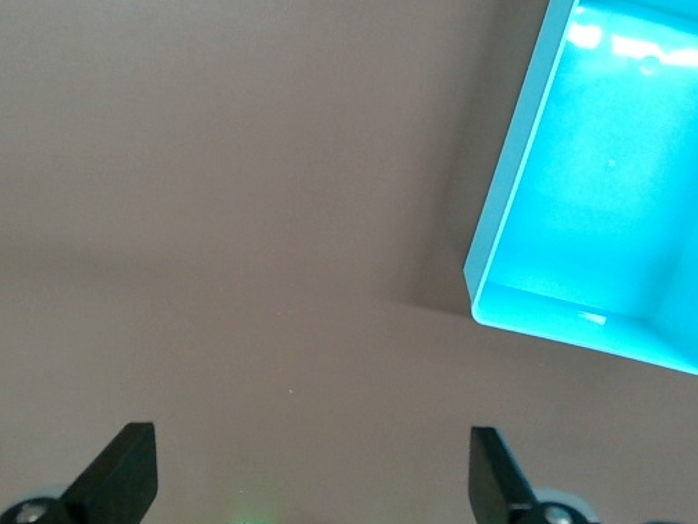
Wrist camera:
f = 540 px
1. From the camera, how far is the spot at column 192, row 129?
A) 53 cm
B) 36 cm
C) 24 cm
A
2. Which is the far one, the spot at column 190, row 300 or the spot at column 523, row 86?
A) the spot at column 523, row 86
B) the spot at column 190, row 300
B
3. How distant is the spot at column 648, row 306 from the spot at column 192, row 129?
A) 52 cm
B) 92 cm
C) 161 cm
A
